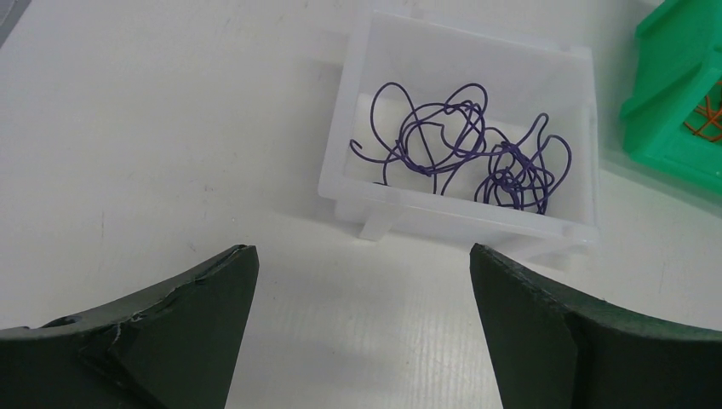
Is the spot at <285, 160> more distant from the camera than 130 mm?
Yes
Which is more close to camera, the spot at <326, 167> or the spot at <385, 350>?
The spot at <326, 167>
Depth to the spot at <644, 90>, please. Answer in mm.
279 mm
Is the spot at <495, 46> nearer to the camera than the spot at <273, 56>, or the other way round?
The spot at <495, 46>
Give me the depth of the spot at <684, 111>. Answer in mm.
233 mm
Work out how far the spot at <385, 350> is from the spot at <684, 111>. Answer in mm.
249 mm
